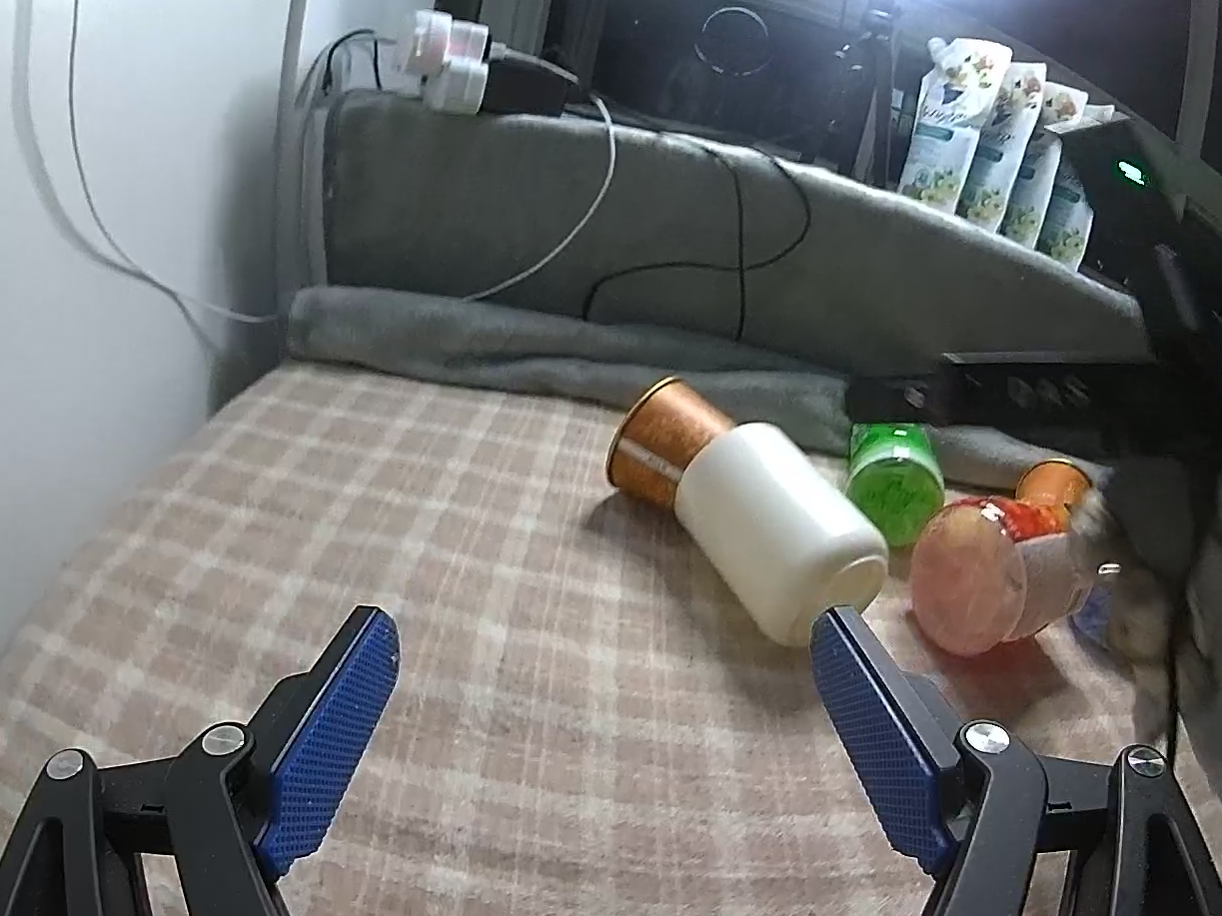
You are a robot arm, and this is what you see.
Q1. Suppose a robot labels objects in order along a horizontal pass, and the green bottle @ column 896, row 480 gets a later label than the copper paper cup @ column 668, row 427. Did it start at the left or right?
A1. left

Q2. Along the camera's left-right direction, which way would the copper paper cup @ column 668, row 427 have to move to get closer to the green bottle @ column 896, row 480: right or left?
A2. right

